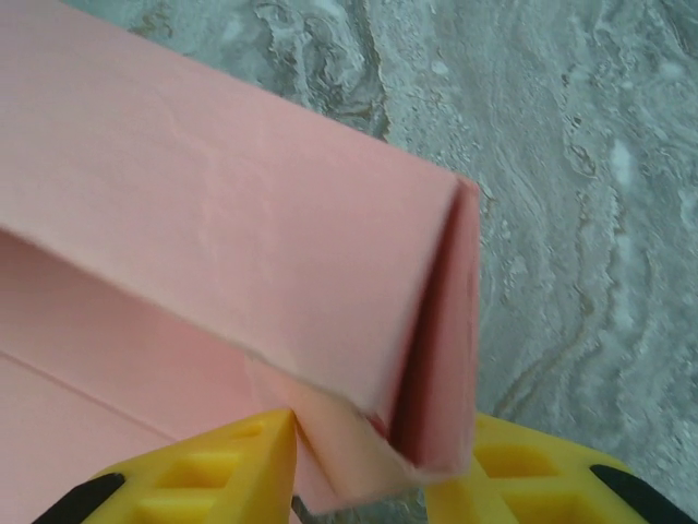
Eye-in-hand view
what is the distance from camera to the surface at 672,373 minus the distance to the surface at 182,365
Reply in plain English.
From the viewpoint, the surface at 672,373 is farther than the surface at 182,365 by approximately 3.8 cm.
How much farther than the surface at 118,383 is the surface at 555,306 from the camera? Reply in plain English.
The surface at 555,306 is more remote from the camera than the surface at 118,383 by 4.6 cm.
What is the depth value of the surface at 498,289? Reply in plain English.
The surface at 498,289 sits 18.4 cm from the camera.
